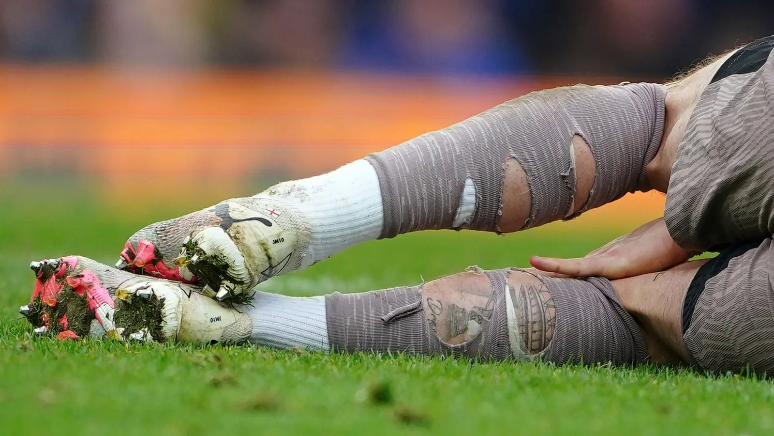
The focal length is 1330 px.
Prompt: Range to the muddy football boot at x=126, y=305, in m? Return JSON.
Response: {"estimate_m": 1.3}

